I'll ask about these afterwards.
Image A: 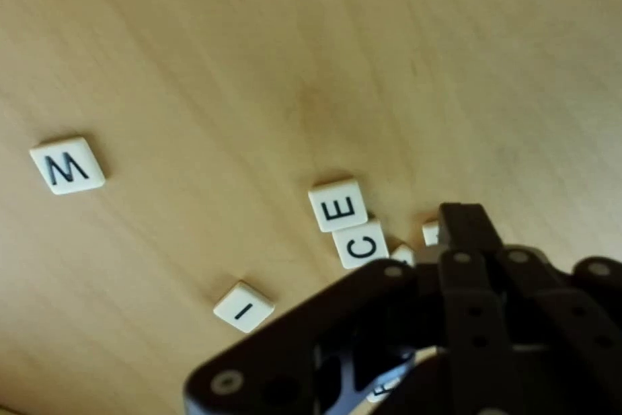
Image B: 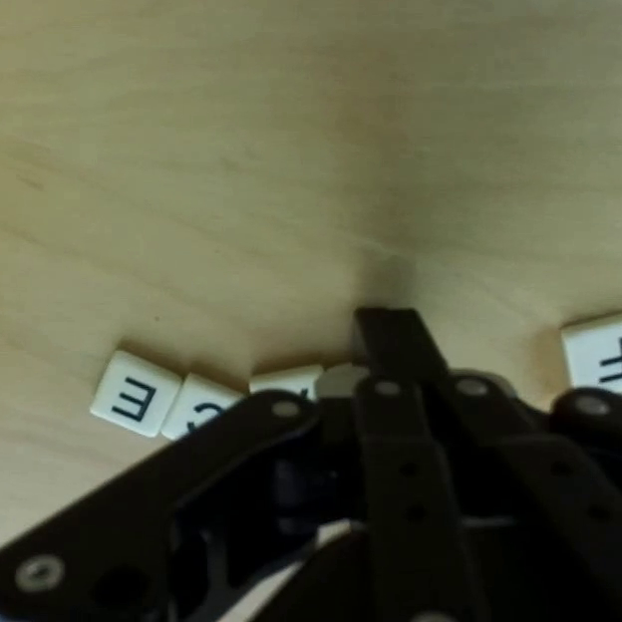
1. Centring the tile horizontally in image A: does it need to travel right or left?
right
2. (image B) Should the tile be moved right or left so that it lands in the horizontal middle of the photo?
right
